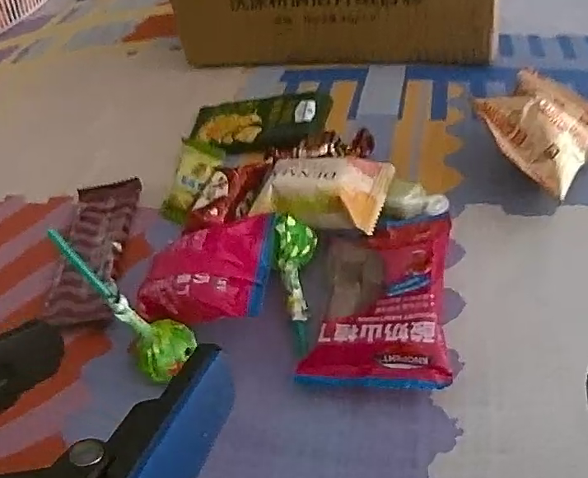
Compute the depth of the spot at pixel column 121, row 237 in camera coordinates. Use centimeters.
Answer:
Around 26.1 centimeters.
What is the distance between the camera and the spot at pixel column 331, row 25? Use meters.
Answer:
Close to 0.317 meters.
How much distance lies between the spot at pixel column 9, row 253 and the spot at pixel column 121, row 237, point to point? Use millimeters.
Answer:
About 91 millimeters, straight-line.
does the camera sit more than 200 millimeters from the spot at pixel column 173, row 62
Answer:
Yes
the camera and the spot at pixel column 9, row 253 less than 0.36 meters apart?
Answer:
Yes
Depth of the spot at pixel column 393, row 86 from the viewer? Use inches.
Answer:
I'd estimate 12.2 inches.
